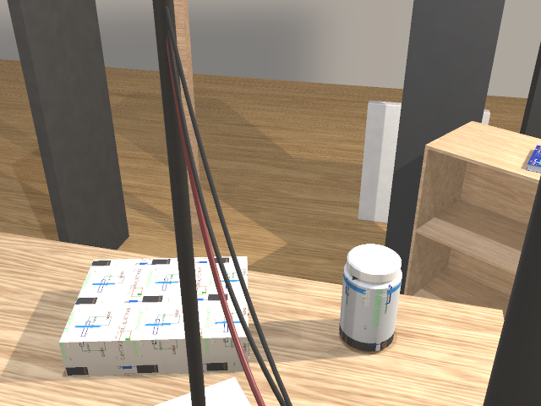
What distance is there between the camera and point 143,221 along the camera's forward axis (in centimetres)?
280.0

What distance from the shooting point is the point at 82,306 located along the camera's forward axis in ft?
2.242

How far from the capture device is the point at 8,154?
353.9 cm

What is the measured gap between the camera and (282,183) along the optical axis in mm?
3178

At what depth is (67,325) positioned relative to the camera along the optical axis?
2.143ft

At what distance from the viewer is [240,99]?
4519mm

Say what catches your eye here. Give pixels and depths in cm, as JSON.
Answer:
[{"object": "jar", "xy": [370, 297], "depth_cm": 64.4}]

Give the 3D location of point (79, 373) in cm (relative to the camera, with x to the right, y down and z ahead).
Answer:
(-22.6, 20.1, 65.3)

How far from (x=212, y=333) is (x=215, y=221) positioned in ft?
7.122

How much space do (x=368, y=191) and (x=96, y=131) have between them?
4.263 ft

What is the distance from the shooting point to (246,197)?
3024 millimetres

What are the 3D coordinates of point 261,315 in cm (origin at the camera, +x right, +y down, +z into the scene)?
(-1.2, 15.3, 75.3)

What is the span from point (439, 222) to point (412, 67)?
1.664 feet

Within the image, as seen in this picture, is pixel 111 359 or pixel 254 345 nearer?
pixel 254 345

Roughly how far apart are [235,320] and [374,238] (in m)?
2.065

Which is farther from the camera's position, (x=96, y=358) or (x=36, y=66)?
(x=36, y=66)

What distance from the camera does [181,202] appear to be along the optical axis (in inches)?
17.74

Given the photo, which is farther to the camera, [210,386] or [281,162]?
[281,162]
